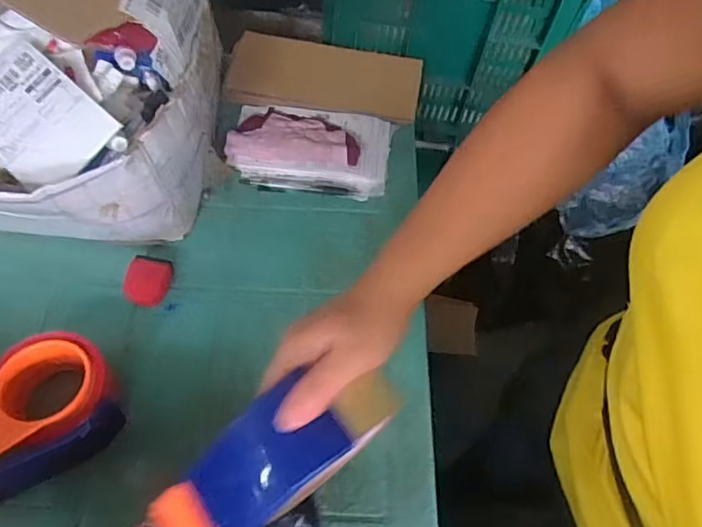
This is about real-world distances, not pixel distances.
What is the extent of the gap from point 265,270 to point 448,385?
563 millimetres

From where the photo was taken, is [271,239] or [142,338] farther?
[271,239]

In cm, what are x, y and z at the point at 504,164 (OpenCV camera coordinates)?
(10.2, -6.6, 36.6)

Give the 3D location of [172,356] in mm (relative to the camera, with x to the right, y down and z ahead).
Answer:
(-180, 93, 555)

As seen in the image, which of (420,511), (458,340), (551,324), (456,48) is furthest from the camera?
(551,324)

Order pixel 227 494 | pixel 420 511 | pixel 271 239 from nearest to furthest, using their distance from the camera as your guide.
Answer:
pixel 227 494, pixel 420 511, pixel 271 239

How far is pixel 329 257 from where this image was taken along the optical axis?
2.068 ft

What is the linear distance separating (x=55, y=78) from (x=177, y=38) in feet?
0.404

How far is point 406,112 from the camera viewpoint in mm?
722

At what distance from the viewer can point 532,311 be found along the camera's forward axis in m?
1.419

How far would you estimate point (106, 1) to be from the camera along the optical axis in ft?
1.900

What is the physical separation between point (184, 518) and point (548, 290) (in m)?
1.210

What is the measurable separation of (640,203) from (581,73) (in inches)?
36.29

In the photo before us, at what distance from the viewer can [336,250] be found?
636 millimetres

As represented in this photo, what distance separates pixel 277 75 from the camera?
2.393 ft

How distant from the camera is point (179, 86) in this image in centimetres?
55.3

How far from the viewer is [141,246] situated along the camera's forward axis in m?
0.606

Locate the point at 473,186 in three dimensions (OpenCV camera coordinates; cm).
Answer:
(8.4, -5.3, 37.5)

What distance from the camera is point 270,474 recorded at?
0.347 meters

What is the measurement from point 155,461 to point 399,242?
321 mm

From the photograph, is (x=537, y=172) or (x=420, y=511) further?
(x=420, y=511)

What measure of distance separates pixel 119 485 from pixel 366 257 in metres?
0.333

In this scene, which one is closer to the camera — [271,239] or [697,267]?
[697,267]
